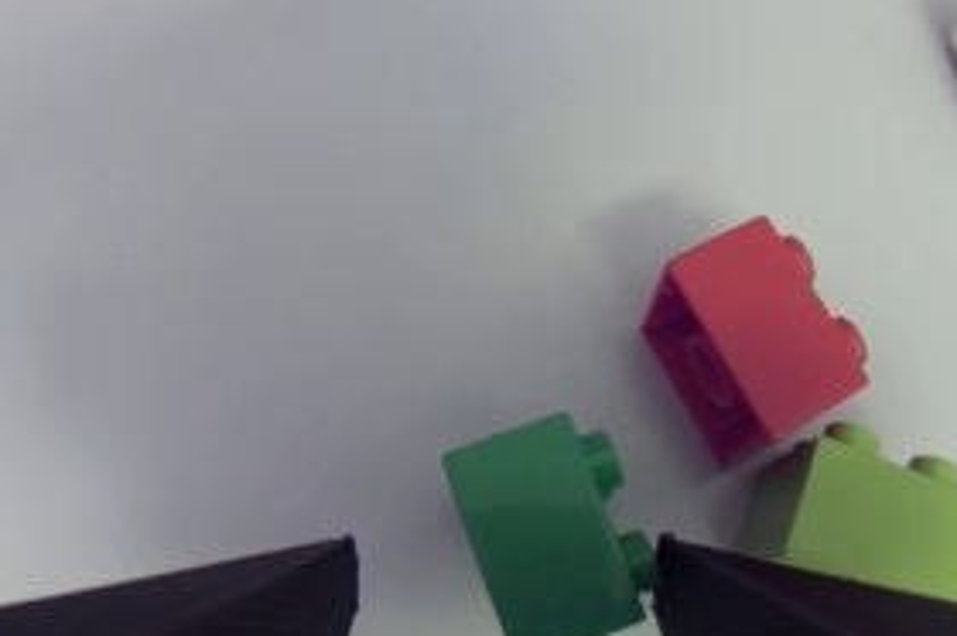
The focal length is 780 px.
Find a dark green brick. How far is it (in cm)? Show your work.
Pixel: (548, 538)
Opposite edges: (475, 563), (606, 513)
Span in pixels = sqrt((606 - 475)**2 + (563 - 513)**2) = 140 px
Actual span ~ 2.1 cm
Distance = focal length * actual span / span in pixels = 780 * 2.1 / 140 = 11.7 cm
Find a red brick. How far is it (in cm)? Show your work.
Pixel: (757, 336)
Opposite edges: (699, 245), (802, 426)
Span in pixels = sqrt((802 - 699)**2 + (426 - 245)**2) = 208 px
Actual span ~ 3.1 cm
Distance = focal length * actual span / span in pixels = 780 * 3.1 / 208 = 11.6 cm
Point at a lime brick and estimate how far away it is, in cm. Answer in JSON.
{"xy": [866, 511], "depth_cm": 10.3}
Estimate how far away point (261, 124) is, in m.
0.160
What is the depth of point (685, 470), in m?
0.137
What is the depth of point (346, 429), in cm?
14.1
